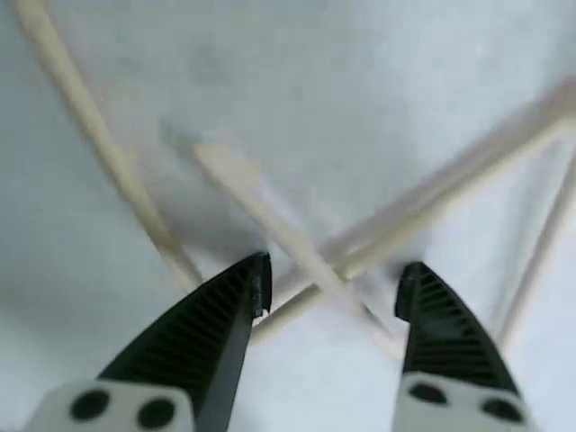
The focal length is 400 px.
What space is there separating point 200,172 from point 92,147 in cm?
2.6

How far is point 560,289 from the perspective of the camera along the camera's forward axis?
12.2cm

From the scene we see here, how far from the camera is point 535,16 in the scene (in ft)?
0.264

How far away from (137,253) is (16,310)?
50mm

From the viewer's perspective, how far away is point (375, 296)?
0.126 m

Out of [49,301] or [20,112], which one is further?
[49,301]

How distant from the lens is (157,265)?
12.1 cm

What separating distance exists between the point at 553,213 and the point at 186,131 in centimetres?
9.7

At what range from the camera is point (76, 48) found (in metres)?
0.088

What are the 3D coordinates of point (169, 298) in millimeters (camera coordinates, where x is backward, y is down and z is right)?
(-128, 26, -40)

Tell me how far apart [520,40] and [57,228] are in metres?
0.122

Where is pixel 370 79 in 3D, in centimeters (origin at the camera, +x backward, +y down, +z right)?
(-8.9, -3.0, 1.6)

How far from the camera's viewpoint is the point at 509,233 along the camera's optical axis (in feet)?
0.367

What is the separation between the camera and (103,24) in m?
0.085

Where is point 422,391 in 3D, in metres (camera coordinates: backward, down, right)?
(-0.077, 0.033, 0.024)

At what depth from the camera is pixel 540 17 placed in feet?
0.264

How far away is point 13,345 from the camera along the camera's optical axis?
140mm

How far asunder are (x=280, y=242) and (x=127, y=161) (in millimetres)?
45

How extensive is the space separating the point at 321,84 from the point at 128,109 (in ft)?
0.149

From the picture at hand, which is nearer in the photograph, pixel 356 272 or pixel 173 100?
pixel 173 100
